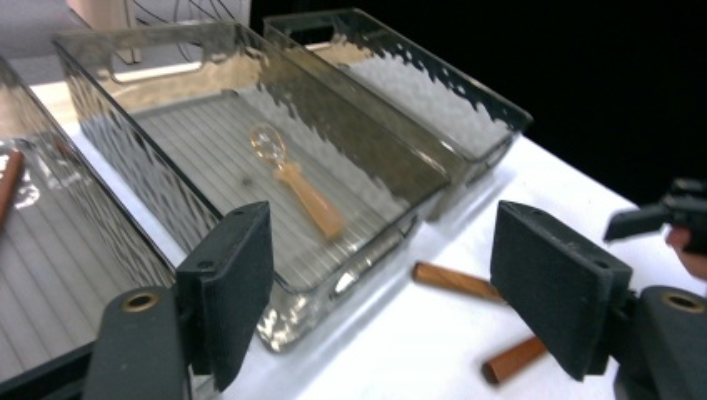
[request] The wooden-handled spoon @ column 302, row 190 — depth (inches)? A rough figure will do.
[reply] Close to 12 in.
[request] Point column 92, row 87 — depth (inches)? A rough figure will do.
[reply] Close to 9 in.
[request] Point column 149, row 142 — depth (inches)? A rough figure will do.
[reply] Close to 8 in.
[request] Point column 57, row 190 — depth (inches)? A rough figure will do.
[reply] Close to 10 in.
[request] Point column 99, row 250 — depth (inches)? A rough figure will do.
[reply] Close to 9 in.
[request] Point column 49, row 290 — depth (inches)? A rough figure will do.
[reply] Close to 8 in.
